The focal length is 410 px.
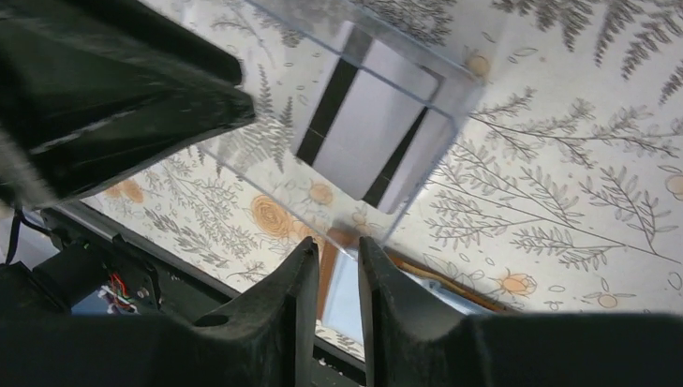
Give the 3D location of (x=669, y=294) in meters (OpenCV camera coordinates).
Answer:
(0.169, 0.052, 0.207)

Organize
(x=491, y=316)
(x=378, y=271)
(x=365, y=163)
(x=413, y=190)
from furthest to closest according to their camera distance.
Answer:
1. (x=413, y=190)
2. (x=365, y=163)
3. (x=378, y=271)
4. (x=491, y=316)

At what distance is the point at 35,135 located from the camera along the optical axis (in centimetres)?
12.6

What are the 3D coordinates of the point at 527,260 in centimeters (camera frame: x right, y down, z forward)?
(10.9, 4.0, 23.7)

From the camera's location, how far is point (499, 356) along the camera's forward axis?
3.2 cm

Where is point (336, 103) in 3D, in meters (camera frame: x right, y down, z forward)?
(-0.002, -0.048, 0.218)

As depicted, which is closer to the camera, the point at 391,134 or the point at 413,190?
the point at 391,134

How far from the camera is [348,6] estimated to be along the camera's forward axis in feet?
0.702

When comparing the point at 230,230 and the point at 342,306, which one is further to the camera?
the point at 230,230

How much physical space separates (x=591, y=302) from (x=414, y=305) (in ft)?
0.642

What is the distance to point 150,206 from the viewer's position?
0.404 m

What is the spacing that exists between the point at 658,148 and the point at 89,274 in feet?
1.784

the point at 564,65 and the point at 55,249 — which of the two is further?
the point at 55,249

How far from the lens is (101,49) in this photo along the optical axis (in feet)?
0.390

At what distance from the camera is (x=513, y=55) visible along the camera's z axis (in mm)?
189

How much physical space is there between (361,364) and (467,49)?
0.928ft

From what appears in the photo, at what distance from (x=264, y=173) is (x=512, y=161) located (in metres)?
0.174

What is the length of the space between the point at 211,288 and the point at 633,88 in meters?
0.392

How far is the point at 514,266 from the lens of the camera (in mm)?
242

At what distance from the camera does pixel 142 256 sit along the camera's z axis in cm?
45.5

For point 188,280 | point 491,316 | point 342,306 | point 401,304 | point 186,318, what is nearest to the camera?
point 491,316

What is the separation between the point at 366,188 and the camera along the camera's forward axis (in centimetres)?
23.3

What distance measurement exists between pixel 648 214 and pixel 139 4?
0.794 ft
